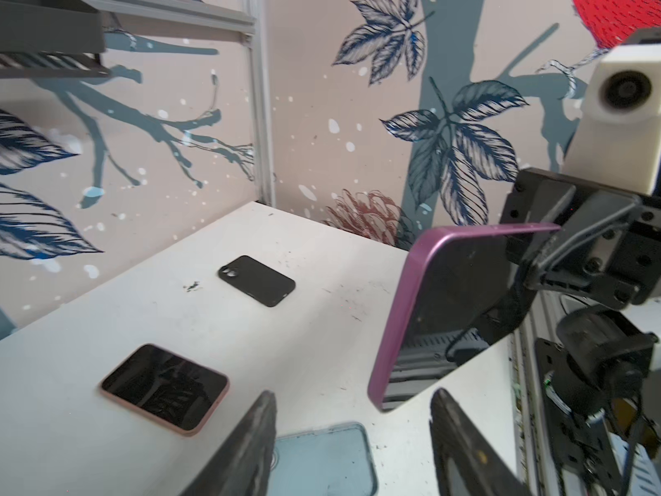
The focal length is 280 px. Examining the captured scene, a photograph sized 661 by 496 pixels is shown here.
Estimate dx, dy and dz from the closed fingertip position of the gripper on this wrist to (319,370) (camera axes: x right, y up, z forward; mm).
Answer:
(-21, -120, 323)

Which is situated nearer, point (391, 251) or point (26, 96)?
point (26, 96)

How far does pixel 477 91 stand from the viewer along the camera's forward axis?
1.663ft

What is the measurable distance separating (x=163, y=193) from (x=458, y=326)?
662 mm

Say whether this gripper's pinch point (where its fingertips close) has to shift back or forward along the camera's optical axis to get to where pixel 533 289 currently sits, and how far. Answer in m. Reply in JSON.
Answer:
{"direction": "forward", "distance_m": 0.054}

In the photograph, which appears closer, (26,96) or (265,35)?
(26,96)

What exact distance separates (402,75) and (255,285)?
49.1cm

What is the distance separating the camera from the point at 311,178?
78.9 centimetres

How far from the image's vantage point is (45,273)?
0.483 meters

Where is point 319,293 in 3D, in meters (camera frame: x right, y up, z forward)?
(-0.018, -0.082, 0.548)

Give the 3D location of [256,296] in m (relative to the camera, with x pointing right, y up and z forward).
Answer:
(-0.133, -0.082, 0.526)

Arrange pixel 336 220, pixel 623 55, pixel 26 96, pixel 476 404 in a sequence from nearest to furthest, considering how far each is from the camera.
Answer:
1. pixel 623 55
2. pixel 476 404
3. pixel 26 96
4. pixel 336 220

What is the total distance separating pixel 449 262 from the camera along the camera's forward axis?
8.7 cm

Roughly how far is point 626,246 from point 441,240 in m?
0.180

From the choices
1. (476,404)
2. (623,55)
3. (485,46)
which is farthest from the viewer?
(485,46)

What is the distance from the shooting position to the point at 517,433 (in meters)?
0.354

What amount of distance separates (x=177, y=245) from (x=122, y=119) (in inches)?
9.66

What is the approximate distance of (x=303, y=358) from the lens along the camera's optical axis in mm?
434

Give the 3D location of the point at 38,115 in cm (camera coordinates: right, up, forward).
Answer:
(-41.3, 17.7, 42.9)

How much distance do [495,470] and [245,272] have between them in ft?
1.810

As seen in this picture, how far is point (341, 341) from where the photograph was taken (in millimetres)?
462

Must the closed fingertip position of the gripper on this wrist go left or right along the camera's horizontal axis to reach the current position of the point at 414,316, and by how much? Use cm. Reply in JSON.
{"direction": "right", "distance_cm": 2.0}

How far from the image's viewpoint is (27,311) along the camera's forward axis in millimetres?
476

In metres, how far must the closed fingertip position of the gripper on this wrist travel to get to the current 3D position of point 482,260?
0.068

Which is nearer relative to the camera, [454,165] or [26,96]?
[26,96]

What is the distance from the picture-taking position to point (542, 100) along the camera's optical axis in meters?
0.467

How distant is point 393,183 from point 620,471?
0.575 meters
